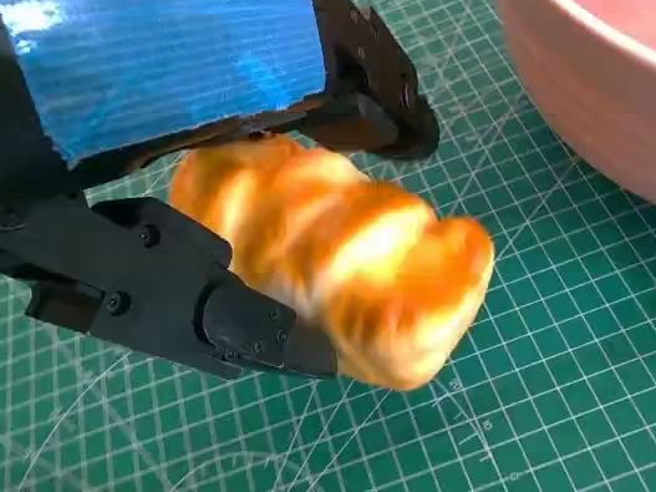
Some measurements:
- Quick one: depth of the long golden bread located at (339, 260)?
(A) 129 millimetres
(B) 80 millimetres
- (A)
- How far is the surface at (13, 310) from me, looking through this camera?
(A) 374 millimetres
(B) 207 millimetres
- (B)
- Depth reading at the surface at (484, 1)?
(A) 347 millimetres
(B) 239 millimetres
- (B)
- Estimate depth: the surface at (459, 140).
(A) 852 millimetres
(B) 207 millimetres
(C) 420 millimetres
- (B)
- Which one is deeper in the image, the surface at (425, 323) or the surface at (237, 411)?
(A) the surface at (237, 411)
(B) the surface at (425, 323)
- (A)
- Depth of the surface at (416, 419) from the viewer?
(A) 233 millimetres
(B) 163 millimetres
(C) 114 millimetres
(D) 79 millimetres
- (B)
- Depth reading at the surface at (487, 170)?
(A) 397 millimetres
(B) 1596 millimetres
(C) 796 millimetres
(D) 198 millimetres
- (D)
- Find the distance between the long golden bread located at (339, 260) and the surface at (487, 170).
(A) 56 millimetres
(B) 32 millimetres
(C) 100 millimetres
(D) 18 millimetres
- (C)
